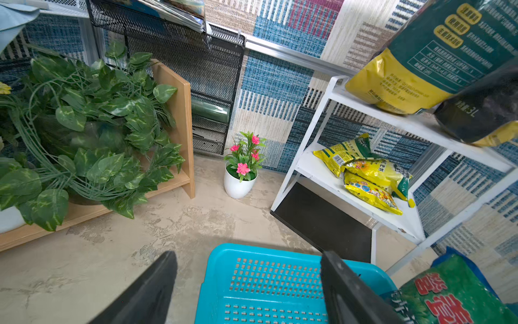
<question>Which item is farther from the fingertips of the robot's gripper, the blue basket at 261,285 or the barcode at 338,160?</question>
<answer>The barcode</answer>
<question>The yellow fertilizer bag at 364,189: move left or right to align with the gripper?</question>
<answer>Left</answer>
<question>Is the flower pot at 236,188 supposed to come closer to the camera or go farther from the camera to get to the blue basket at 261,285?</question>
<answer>Closer</answer>
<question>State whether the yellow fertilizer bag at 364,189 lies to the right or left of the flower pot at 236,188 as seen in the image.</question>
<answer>Right</answer>
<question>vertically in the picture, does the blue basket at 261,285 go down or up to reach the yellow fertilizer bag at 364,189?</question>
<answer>Up</answer>
